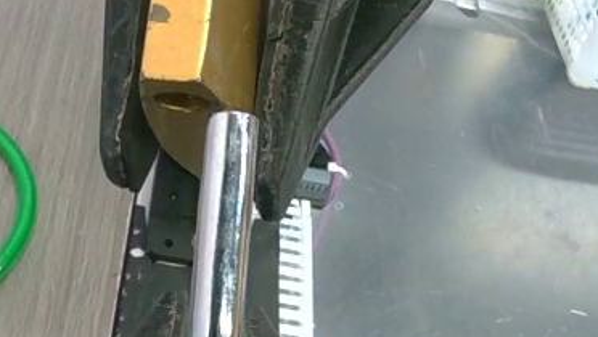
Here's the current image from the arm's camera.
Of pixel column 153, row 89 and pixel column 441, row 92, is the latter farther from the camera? Yes.
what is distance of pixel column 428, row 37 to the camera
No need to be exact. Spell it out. Sixty-nine centimetres.
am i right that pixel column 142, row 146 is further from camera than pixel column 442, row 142 No.
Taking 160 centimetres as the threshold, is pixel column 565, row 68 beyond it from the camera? No.
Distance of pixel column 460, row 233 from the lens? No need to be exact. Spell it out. Fifty-five centimetres.
